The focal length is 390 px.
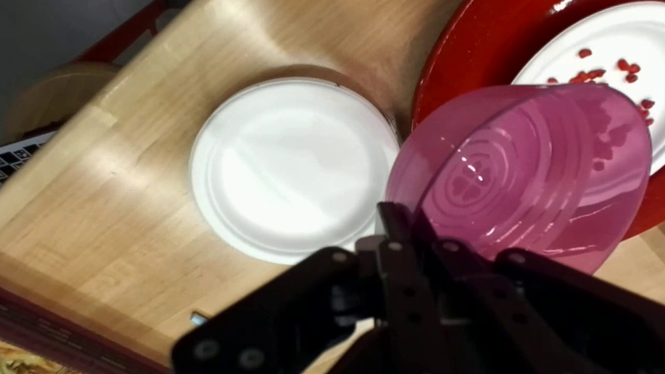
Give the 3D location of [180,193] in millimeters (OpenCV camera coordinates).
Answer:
(-119, 5, 303)

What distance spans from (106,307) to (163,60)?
0.246 meters

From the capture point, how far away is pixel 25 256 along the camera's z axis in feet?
1.070

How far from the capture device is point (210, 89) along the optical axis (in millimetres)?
261

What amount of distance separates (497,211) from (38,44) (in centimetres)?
134.0

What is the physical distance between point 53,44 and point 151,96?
1.123 metres

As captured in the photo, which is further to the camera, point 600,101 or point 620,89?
point 620,89

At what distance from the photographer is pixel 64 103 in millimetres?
568

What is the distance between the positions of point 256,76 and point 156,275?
206mm

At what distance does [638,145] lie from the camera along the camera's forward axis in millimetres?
170

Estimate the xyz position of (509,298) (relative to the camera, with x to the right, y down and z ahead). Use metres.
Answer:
(0.043, 0.027, 0.094)

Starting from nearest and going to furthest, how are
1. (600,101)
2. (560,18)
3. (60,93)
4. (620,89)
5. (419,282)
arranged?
(419,282) < (600,101) < (560,18) < (620,89) < (60,93)

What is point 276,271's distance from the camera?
35.2 centimetres

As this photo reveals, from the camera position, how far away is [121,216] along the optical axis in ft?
1.020

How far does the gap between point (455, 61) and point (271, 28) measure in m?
0.117

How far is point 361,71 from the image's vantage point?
26.1 centimetres

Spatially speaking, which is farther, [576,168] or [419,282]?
[576,168]

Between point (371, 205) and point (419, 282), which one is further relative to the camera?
point (371, 205)

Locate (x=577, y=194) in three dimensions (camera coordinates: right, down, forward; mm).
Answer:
(123, 4, 195)

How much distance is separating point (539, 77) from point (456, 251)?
0.194m

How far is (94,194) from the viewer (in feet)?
0.982

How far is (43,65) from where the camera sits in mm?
1125

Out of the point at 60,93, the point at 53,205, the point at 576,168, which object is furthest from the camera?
the point at 60,93
